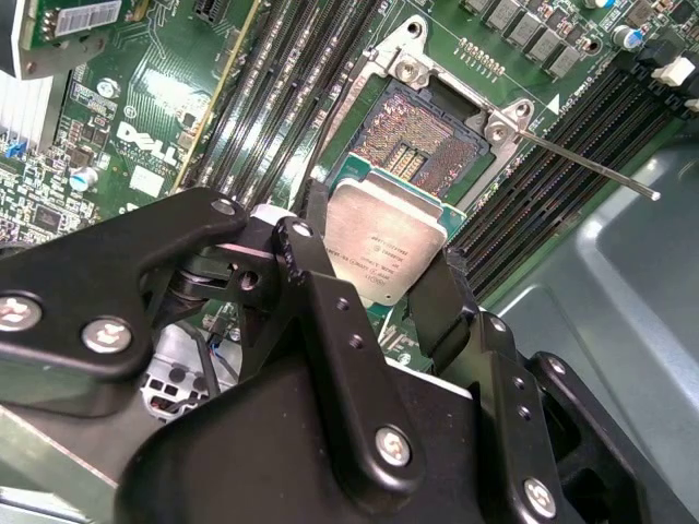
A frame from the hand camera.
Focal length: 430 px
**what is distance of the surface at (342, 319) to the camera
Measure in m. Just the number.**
0.082

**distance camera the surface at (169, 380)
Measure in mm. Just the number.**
282

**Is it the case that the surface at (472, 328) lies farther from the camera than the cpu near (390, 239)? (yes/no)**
No.

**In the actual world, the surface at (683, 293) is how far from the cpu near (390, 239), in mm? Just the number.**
110

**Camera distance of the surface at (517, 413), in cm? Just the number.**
8.5

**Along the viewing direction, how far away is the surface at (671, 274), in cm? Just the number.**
16.3

